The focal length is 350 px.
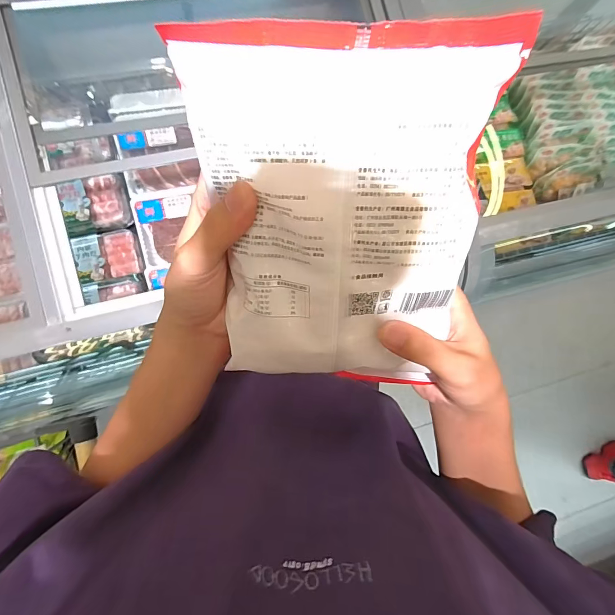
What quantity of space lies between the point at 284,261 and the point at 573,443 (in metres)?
1.99

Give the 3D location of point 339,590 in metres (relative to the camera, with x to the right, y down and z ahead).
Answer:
(0.017, 0.152, 0.187)

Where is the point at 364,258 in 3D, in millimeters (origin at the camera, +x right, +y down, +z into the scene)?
(32, -27, 199)

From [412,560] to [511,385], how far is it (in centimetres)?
172.0

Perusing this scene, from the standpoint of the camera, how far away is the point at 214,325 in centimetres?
26.5

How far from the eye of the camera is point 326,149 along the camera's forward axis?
173mm

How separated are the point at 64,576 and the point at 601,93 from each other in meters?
1.72

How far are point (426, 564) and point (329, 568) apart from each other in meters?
0.06

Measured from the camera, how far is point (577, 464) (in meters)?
1.62

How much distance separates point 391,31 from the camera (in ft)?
0.53

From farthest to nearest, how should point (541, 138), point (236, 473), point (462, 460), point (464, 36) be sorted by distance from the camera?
point (541, 138)
point (462, 460)
point (236, 473)
point (464, 36)

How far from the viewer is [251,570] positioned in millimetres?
189

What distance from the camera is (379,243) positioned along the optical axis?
7.58 inches

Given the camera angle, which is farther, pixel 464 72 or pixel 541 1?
pixel 541 1

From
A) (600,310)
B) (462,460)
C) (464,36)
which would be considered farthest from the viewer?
(600,310)

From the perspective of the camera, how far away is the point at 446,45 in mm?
170

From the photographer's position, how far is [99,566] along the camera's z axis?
0.20 metres

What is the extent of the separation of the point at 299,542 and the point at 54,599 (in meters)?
0.14

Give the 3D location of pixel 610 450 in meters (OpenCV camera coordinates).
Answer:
(1.368, 0.649, 1.611)

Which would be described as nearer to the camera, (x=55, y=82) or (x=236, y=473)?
(x=236, y=473)

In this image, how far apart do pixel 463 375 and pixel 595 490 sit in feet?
6.37

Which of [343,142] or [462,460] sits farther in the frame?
[462,460]

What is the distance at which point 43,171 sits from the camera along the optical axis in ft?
1.87
